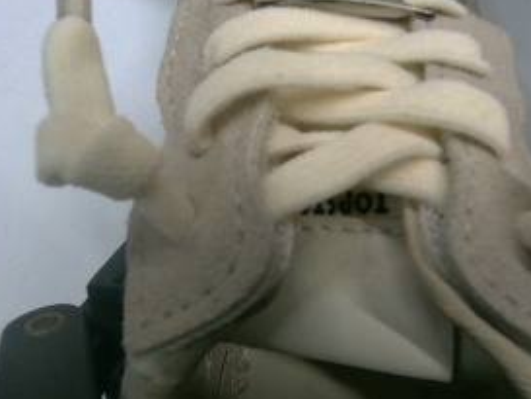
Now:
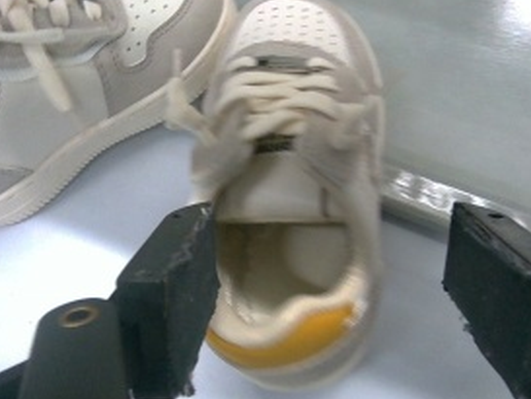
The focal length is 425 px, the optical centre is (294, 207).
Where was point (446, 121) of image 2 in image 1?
out of view
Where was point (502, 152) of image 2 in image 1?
out of view
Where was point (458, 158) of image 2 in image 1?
out of view
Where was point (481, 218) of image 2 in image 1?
on the gripper
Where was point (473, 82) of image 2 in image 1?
out of view
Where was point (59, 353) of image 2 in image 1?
on the gripper
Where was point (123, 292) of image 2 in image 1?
on the gripper
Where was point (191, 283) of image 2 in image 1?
on the gripper
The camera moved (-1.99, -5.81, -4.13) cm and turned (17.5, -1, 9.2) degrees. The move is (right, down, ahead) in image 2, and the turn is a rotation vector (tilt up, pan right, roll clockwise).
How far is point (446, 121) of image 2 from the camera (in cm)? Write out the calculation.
Same point in image 1: out of view, so can't triangulate
Depth by eye ≈ 20.6 cm
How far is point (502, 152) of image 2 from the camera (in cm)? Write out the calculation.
Same point in image 1: out of view, so can't triangulate
Depth by eye ≈ 19.6 cm
